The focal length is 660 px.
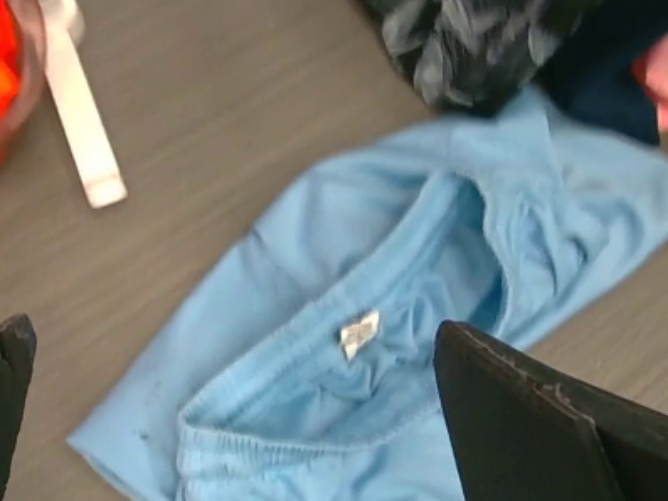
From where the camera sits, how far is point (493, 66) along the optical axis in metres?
0.49

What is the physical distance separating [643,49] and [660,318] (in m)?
0.20

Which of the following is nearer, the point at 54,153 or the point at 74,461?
the point at 74,461

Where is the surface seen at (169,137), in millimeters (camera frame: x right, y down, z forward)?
(-134, -92, 525)

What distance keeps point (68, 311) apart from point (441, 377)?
0.39 m

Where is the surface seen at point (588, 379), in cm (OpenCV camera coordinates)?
(18.3, 9.4, 50.3)

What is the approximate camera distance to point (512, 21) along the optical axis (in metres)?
0.48

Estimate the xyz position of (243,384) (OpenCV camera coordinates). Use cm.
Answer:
(-5.7, 8.4, 41.1)

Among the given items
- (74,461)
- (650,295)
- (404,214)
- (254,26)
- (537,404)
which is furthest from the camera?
(254,26)

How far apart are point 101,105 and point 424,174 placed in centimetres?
26.7

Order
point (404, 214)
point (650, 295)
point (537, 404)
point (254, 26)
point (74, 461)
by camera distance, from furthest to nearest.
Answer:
point (254, 26) → point (650, 295) → point (404, 214) → point (74, 461) → point (537, 404)

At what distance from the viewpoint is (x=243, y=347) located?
18.22 inches

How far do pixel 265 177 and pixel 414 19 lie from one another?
18.4 cm

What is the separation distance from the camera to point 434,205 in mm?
468

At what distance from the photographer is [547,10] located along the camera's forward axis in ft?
1.43

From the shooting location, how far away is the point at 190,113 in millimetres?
535

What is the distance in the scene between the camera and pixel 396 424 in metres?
0.42

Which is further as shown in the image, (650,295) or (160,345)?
(650,295)

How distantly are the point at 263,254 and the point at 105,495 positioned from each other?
198mm

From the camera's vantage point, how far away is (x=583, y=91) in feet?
1.73

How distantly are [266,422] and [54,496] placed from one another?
15.3cm

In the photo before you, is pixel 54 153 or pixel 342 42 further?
pixel 342 42

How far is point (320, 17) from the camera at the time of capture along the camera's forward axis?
0.58 m
